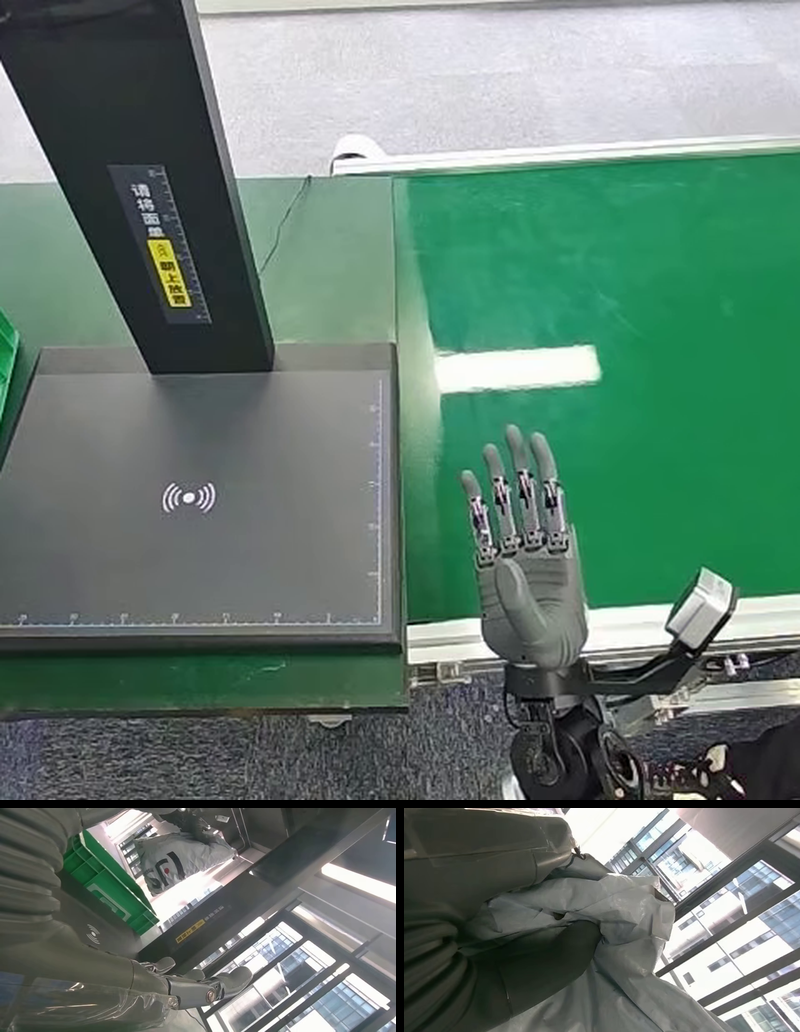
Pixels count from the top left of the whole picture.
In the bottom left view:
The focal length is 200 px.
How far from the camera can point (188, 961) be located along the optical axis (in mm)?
498

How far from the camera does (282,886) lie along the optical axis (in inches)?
19.19

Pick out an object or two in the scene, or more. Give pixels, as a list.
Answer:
- box [107,885]

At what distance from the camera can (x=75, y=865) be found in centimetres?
57.9

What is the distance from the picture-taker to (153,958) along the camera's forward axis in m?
0.561
